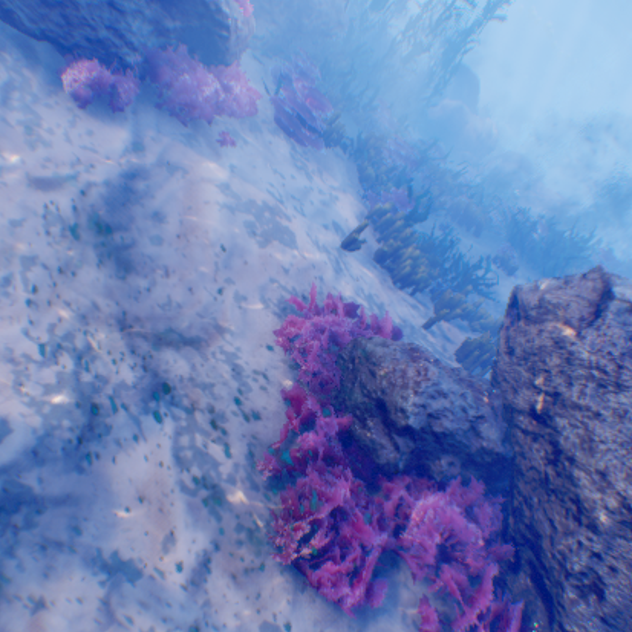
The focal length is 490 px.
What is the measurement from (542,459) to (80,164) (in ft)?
22.6

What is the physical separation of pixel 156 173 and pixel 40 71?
207 cm

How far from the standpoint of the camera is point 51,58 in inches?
295

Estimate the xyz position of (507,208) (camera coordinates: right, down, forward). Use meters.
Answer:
(6.42, -3.51, 17.08)

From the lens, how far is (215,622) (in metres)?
3.97

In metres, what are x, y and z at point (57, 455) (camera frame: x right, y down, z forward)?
(-2.31, 1.25, 4.22)

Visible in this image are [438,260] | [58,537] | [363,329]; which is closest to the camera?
[58,537]

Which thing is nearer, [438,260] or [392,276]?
[392,276]

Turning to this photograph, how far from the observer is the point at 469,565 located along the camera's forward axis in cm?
541

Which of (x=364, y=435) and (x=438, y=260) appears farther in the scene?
(x=438, y=260)

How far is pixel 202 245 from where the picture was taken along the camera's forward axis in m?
7.15

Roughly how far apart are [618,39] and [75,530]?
67.6 meters

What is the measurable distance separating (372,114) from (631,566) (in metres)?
15.4

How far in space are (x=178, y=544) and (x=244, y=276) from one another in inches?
156

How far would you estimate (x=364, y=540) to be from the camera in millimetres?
4827

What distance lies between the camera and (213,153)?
850 cm

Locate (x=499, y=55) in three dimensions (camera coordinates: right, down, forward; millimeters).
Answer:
(20954, -29377, 59949)

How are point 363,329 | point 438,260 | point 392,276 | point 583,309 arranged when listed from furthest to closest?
point 438,260, point 392,276, point 363,329, point 583,309

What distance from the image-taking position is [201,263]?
6.93 metres

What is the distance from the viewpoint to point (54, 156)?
21.9 ft

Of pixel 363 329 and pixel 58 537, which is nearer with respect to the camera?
pixel 58 537

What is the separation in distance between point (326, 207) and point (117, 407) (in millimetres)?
6571

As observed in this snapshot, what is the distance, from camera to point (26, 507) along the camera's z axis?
3810mm
